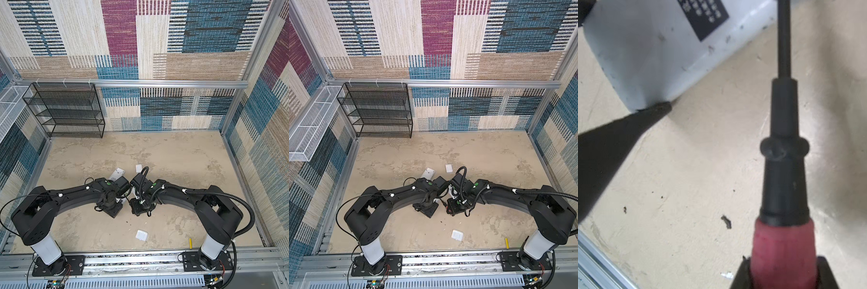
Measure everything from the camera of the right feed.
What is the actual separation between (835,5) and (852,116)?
0.130ft

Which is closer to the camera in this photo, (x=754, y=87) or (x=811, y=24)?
(x=811, y=24)

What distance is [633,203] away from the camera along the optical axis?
0.20m

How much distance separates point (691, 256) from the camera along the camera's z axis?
0.603ft

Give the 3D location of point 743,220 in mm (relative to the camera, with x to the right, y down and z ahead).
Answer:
(13, 38, 146)

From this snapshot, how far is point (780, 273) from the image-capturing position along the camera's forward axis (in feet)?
0.25

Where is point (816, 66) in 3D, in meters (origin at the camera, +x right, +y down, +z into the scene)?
(0.038, -0.029, 0.097)

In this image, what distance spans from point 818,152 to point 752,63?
0.154ft

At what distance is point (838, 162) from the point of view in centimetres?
10.3

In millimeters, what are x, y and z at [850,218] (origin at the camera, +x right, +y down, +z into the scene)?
(57, 31, 107)

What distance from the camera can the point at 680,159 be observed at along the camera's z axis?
0.530ft

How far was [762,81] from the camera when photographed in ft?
0.37

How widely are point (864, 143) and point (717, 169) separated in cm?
7.9

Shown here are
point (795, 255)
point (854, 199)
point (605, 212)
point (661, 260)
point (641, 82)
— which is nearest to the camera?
point (795, 255)

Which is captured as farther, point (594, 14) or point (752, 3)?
point (594, 14)

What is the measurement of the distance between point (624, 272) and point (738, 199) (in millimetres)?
148

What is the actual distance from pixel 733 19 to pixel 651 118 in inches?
2.15

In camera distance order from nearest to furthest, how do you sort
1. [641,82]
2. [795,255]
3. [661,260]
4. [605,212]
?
[795,255]
[641,82]
[661,260]
[605,212]

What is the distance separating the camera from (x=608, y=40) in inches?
5.38

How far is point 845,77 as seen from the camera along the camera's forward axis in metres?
0.09

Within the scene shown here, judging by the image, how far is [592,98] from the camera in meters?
0.20

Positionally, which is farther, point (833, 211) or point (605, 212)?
point (605, 212)

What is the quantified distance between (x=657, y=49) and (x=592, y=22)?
4.0 cm
